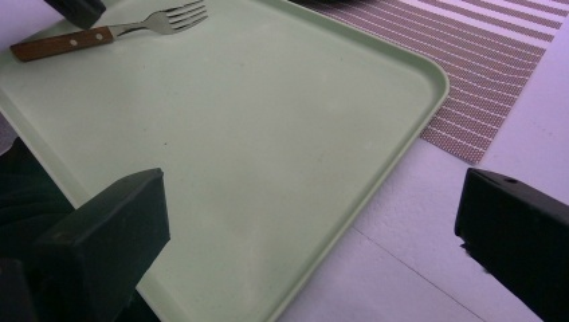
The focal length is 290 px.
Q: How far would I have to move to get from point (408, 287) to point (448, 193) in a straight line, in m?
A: 0.070
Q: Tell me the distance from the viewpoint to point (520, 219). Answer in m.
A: 0.071
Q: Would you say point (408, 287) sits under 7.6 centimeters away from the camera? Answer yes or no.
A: no
